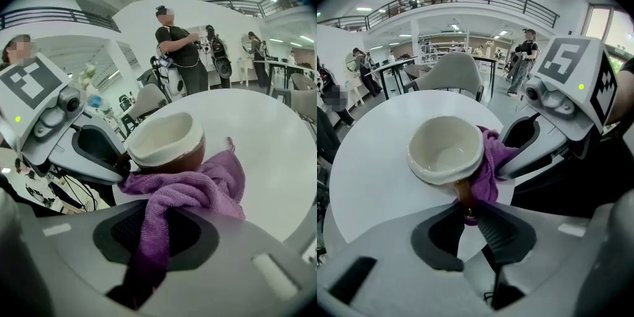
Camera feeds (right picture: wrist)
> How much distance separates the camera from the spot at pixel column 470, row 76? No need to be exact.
0.53 m.
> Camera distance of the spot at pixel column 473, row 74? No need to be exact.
0.51 m.
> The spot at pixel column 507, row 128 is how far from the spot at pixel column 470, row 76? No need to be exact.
0.63 m.
